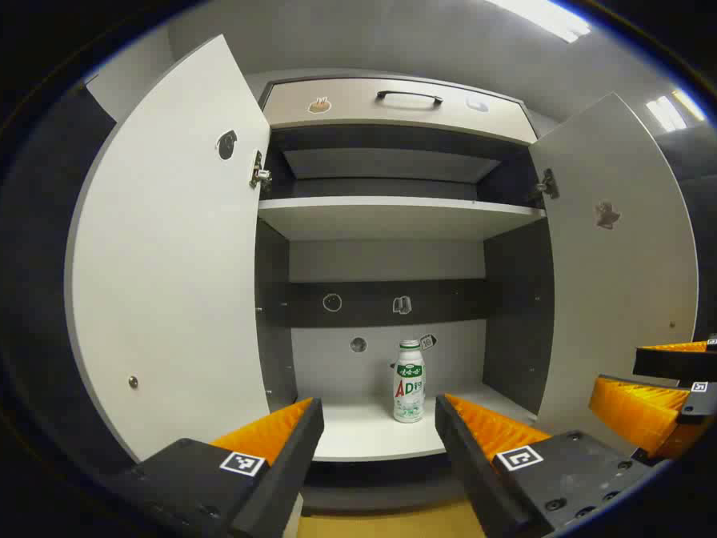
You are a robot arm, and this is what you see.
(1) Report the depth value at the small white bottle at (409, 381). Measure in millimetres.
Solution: 429
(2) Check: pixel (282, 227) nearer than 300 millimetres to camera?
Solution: No
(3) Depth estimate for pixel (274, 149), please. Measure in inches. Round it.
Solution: 16
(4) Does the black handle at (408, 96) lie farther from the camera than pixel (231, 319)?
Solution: Yes
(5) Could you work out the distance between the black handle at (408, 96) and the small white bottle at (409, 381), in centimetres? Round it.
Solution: 61
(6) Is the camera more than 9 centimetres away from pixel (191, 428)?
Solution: Yes
